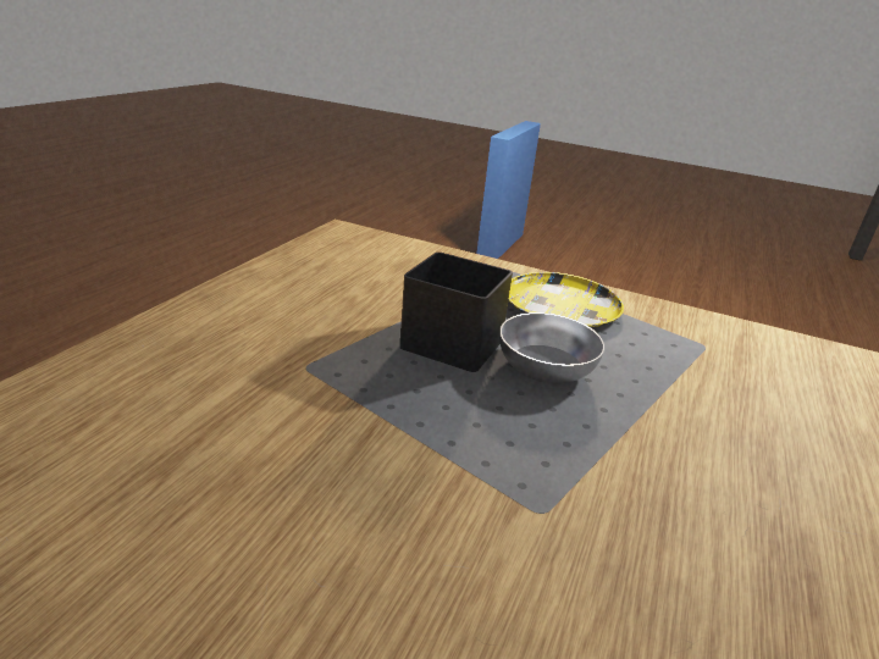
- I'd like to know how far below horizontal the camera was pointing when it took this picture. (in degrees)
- 29°.
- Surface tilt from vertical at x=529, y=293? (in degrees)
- 89°.
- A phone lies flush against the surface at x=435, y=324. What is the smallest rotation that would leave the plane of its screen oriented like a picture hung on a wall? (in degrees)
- 0°.
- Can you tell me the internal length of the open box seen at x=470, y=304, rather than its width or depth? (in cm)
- 9.0 centimetres.
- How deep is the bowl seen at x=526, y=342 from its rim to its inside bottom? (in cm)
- 3.2 centimetres.
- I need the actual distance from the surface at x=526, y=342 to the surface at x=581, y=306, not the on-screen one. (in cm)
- 14.5 centimetres.
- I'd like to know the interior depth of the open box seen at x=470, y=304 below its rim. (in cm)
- 8.5 centimetres.
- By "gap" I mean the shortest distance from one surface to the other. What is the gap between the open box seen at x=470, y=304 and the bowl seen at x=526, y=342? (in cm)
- 0.6 centimetres.
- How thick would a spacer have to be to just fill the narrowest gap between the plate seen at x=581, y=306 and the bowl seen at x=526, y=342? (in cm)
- 3.7 centimetres.
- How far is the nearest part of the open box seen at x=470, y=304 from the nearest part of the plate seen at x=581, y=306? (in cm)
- 6.1 centimetres.
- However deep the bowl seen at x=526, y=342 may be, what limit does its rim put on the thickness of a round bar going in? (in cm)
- 10.8 centimetres.
